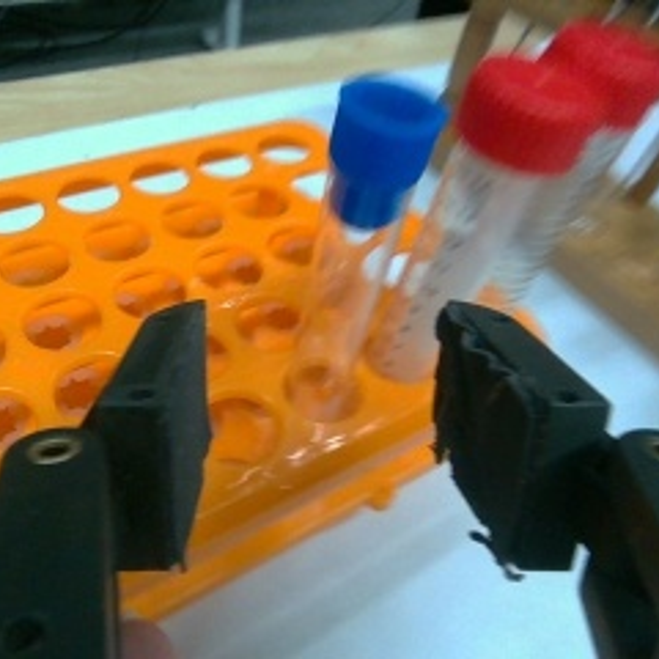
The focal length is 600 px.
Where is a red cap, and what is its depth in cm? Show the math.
Location: (528, 116)
Edge pixels: (467, 84), (583, 142)
Apparent size = √((583 − 467)² + (142 − 84)²) = 130 px
Actual size ≈ 1.9 cm
Depth = focal length × actual size ÷ apparent size = 600 × 1.9 ÷ 130 = 8.8 cm
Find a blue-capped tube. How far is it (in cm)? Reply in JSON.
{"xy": [388, 119], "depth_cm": 8.5}
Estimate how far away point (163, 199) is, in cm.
17.7
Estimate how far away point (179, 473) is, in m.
0.08
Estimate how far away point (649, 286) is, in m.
0.23
